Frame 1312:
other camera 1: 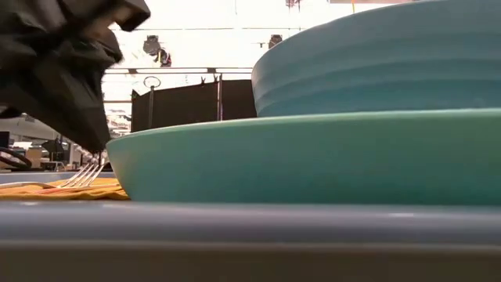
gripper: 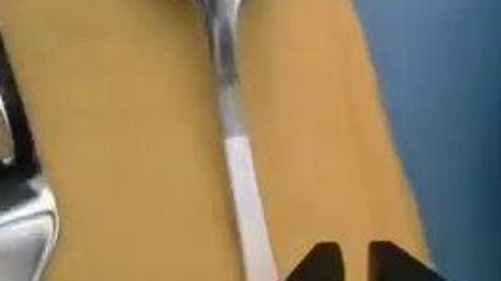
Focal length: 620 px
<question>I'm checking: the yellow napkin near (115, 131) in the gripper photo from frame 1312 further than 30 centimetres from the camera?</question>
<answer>No</answer>
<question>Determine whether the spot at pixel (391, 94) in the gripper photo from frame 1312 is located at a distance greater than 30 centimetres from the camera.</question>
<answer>No</answer>
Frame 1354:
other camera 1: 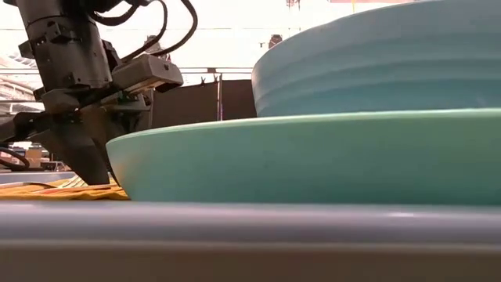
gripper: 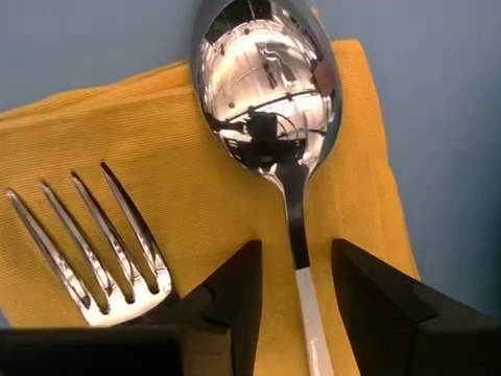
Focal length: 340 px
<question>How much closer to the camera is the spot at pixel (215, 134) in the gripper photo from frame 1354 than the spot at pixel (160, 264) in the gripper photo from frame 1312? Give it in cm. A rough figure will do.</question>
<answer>4 centimetres</answer>
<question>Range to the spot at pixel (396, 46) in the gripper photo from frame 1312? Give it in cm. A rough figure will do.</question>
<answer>16 centimetres</answer>
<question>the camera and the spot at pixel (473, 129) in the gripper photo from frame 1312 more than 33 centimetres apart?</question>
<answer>No</answer>
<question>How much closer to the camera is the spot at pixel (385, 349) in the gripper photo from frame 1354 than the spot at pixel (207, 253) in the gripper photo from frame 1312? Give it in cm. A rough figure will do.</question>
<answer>7 centimetres</answer>
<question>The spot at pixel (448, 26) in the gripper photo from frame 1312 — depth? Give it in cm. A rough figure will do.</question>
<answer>17 centimetres</answer>
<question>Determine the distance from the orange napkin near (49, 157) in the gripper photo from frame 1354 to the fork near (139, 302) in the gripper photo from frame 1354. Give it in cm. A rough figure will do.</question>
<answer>5 centimetres</answer>
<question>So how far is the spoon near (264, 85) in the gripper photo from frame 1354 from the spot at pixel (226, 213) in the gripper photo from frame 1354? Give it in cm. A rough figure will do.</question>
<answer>4 centimetres</answer>
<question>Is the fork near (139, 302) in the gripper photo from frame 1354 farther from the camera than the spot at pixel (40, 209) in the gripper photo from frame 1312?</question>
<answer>No</answer>
